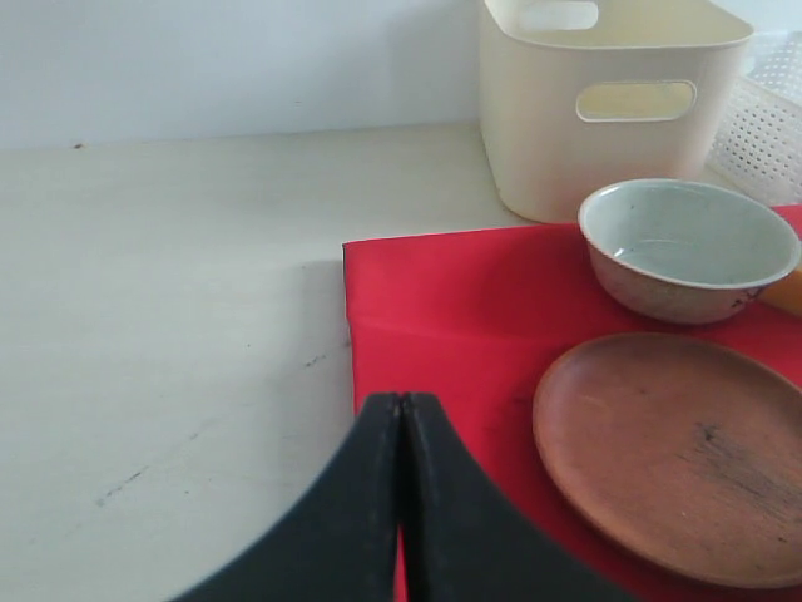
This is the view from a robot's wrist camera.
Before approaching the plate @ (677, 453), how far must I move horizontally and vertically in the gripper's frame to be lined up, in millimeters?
Right 132 millimetres / down 114 millimetres
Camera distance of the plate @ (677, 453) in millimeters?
Approximately 298 millimetres
